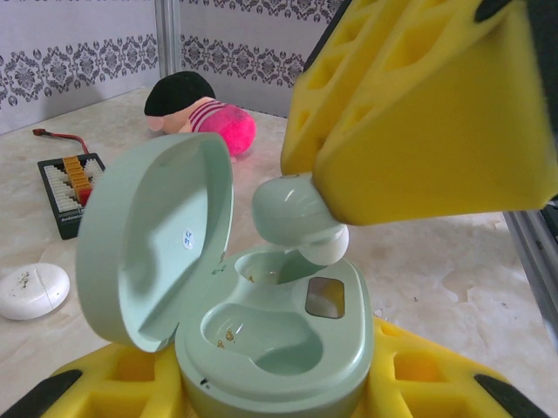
Measured from the camera, is the white round disc at pixel 33,290 farther than the charging case at pixel 279,348?
yep
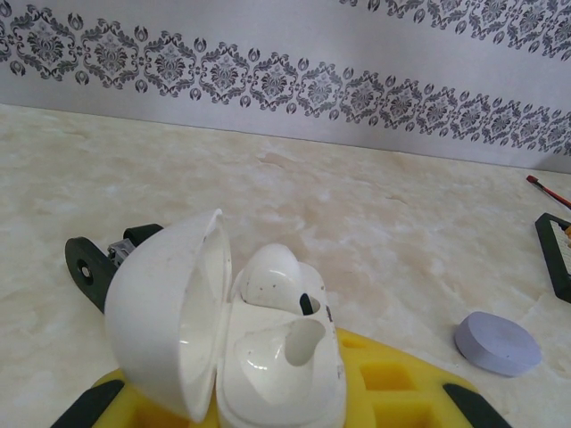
Measured from the camera, is the spot at 504,151 farther than the charging case at pixel 277,366?
yep
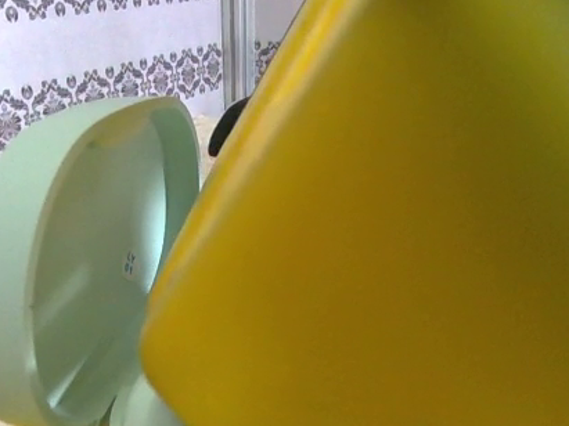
Measured from the camera, is the spot at 173,111 farther than the spot at 100,67?
nope
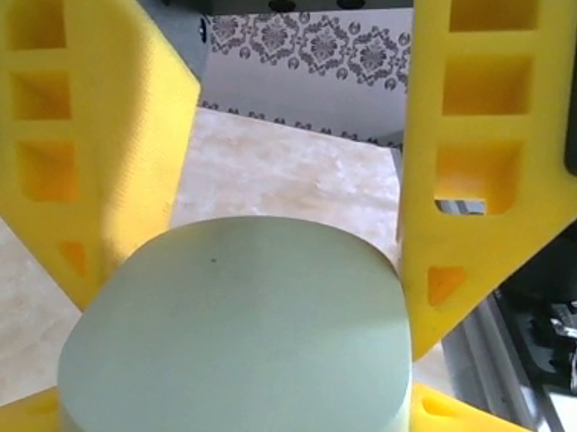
Measured from the camera, is the charging case at pixel 238,359 farther than the spot at 168,220?
nope
